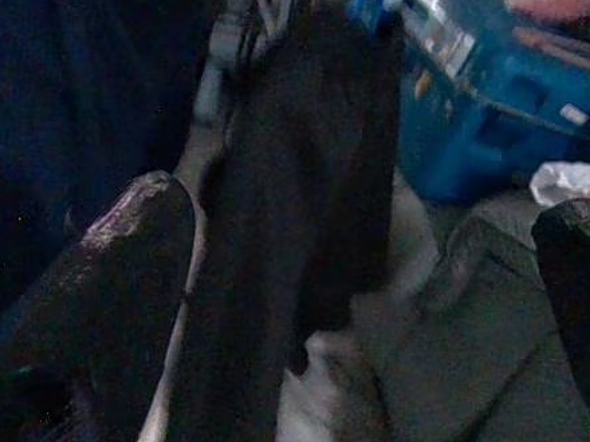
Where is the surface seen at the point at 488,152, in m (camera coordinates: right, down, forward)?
(0.272, -0.097, 0.754)

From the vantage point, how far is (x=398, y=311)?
0.943 metres

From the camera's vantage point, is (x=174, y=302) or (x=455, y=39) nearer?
(x=174, y=302)

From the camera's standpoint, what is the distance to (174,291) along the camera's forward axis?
0.091 meters

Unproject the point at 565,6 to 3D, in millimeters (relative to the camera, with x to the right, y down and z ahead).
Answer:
(429, -342, 839)

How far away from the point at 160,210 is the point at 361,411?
1.021 meters

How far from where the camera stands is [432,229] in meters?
0.838

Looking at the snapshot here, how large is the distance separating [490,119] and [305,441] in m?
0.616

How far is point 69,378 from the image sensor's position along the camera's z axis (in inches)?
2.45

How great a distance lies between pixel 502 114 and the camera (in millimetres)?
721

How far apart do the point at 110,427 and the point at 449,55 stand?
0.836 metres

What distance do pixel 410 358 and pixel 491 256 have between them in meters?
0.280

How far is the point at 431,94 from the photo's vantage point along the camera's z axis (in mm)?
850

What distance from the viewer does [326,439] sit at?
96.8cm

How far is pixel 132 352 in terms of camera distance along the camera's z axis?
76mm

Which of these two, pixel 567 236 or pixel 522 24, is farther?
pixel 522 24

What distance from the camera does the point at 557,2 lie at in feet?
2.754

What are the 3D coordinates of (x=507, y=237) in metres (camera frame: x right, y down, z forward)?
(0.280, 0.022, 0.712)

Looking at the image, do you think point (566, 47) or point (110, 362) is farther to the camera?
point (566, 47)

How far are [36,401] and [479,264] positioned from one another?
0.765 m
